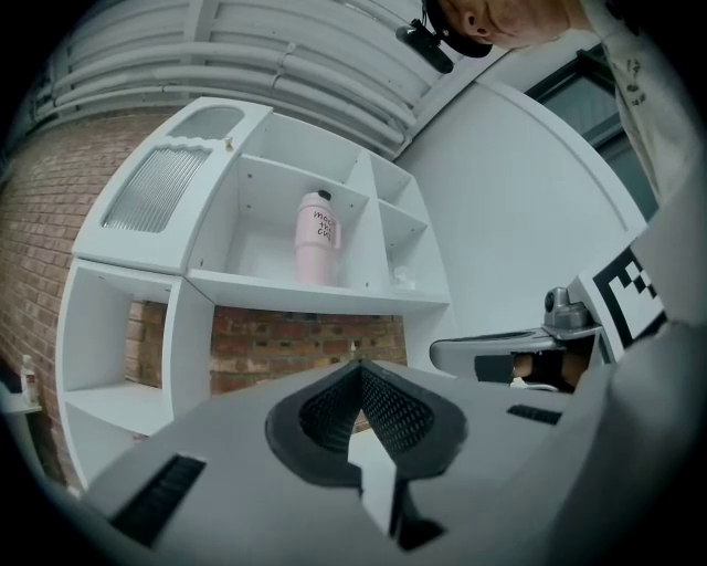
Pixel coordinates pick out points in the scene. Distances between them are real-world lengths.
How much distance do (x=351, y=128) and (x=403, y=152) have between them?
1.717 ft

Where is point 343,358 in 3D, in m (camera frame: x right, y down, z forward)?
(-0.055, 0.294, 0.593)

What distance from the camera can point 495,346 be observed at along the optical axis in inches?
3.38

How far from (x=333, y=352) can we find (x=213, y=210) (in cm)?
55.3

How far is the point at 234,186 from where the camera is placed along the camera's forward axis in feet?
1.144

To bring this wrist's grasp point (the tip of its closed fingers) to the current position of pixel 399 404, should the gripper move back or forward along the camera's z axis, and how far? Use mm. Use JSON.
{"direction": "back", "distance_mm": 41}

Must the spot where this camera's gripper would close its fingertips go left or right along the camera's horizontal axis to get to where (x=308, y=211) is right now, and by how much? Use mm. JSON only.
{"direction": "left", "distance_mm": 127}

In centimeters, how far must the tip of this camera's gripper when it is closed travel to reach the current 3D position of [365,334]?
59.0

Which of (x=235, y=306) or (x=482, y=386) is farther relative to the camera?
(x=235, y=306)

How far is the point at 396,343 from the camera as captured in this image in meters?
0.748

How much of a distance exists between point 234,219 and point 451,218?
103.7 cm

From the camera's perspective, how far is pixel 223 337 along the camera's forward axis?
0.407 meters

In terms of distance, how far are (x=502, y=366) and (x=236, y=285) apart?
1.139 ft

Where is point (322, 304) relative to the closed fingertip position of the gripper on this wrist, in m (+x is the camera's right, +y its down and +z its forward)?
(-0.097, 0.006, 0.298)

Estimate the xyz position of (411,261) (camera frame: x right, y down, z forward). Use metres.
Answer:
(0.226, -0.081, 0.680)

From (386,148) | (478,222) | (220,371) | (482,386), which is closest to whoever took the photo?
(482,386)

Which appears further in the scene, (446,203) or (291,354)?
(446,203)

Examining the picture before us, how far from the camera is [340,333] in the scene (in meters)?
0.621

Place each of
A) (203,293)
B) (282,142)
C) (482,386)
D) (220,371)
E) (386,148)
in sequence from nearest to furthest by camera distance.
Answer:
1. (482,386)
2. (203,293)
3. (220,371)
4. (282,142)
5. (386,148)

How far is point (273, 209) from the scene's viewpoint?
0.487 metres

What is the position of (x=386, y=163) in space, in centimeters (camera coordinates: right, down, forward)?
(12.8, -53.4, 66.1)

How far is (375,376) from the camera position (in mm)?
87

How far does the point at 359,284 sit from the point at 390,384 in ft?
1.333

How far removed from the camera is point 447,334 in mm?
524

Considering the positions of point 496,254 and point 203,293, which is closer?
point 203,293

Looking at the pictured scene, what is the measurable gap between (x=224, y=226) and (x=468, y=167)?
3.947 ft

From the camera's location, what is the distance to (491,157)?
2.117 feet
